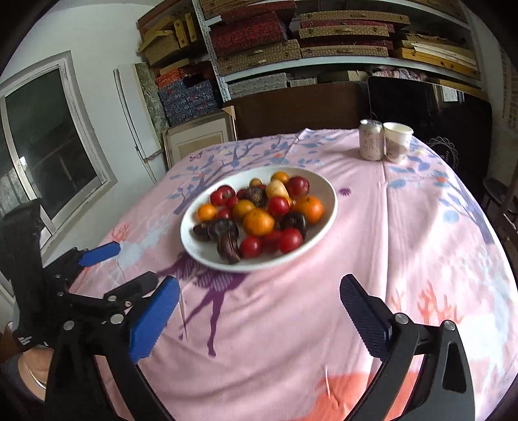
Judging sizes from this photo as if everything were the same distance away, would you overestimate or underestimate the size of the tomato at pixel (290,240) relative to the paper cup?
overestimate

If a detector's box slid from the tomato at pixel (290,240) onto the paper cup by mistake, did it slide left or right?
right

The gripper is over the paper cup and must go to the tomato at pixel (290,240). Which way across the image should it move, left or right?
left

If you set aside whichever of the paper cup and the tomato at pixel (290,240) is farther from the camera, is the paper cup what remains?
no

With y measured upward from the image's bottom edge, which of the tomato at pixel (290,240) or the paper cup comes first when sorting by y ascending?
the tomato

Suppose the wrist-camera picture is spun 180 degrees. Of the tomato at pixel (290,240) or the paper cup, which ends up closer to the image's bottom?
the paper cup

